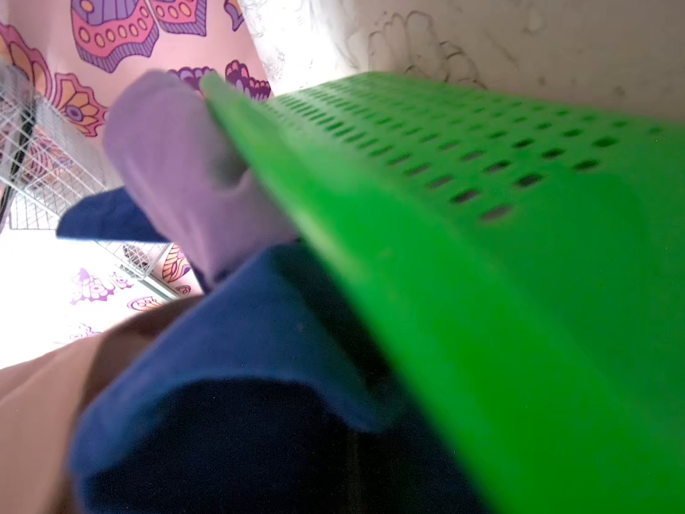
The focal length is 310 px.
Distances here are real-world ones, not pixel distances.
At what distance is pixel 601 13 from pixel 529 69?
0.082 feet

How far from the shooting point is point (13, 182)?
0.322 meters

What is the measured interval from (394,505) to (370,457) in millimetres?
10

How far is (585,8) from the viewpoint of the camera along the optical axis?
8.1 centimetres

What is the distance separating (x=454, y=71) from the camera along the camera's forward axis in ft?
0.440

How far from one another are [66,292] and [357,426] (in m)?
0.652

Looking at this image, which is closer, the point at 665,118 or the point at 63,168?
the point at 665,118

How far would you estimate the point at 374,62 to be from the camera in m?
0.189

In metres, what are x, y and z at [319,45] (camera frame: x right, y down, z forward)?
(-0.018, -0.161, 0.250)

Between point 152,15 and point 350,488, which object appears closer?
point 350,488

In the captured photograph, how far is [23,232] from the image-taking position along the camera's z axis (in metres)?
0.380

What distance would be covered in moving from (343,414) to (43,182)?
0.446 m

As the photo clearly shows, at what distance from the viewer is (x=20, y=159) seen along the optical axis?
323 mm

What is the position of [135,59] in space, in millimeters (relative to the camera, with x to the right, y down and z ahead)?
(-286, -256, 431)

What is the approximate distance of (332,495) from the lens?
64 mm

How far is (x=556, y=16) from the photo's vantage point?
0.289ft

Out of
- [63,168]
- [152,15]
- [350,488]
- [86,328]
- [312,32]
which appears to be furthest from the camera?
[86,328]

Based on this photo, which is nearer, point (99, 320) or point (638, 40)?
point (638, 40)

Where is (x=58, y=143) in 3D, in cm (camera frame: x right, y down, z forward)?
(-31.9, -11.9, 35.3)

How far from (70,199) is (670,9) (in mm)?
498

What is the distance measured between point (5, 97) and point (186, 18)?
230 mm

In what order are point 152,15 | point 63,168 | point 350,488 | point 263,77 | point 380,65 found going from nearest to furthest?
point 350,488
point 380,65
point 63,168
point 152,15
point 263,77

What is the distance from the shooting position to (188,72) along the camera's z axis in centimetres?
46.9
